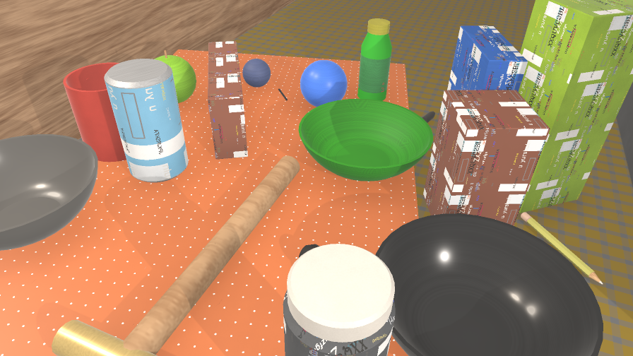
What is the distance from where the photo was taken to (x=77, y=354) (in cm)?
32.5

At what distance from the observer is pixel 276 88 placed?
713 millimetres

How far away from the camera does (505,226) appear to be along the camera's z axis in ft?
1.286

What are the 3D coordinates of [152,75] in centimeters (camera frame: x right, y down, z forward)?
(-16.3, -10.2, 45.9)

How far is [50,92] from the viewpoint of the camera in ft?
2.545

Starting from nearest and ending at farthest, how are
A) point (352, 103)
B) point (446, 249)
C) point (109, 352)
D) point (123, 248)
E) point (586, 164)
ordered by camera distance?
point (109, 352)
point (446, 249)
point (123, 248)
point (586, 164)
point (352, 103)

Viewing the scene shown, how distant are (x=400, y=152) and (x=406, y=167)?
76mm

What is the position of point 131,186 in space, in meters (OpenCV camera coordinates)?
(-0.205, 0.009, 0.513)

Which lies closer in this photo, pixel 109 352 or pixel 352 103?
pixel 109 352

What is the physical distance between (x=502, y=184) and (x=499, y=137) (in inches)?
2.07

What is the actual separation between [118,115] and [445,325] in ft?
1.211

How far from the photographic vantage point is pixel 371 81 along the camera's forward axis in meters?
0.664

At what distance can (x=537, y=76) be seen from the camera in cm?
43.1

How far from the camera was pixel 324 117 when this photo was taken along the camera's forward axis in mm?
579

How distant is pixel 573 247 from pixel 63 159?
53.3 cm

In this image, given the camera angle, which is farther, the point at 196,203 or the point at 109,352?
the point at 196,203

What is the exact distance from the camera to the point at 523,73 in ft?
1.430

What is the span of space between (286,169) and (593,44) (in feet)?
1.005

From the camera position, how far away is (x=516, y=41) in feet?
2.950

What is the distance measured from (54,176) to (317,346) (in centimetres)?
40.3

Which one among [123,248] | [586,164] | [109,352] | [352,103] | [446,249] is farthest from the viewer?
[352,103]

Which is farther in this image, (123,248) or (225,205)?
(225,205)

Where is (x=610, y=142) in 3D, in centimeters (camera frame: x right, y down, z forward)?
(38.7, -4.7, 60.7)
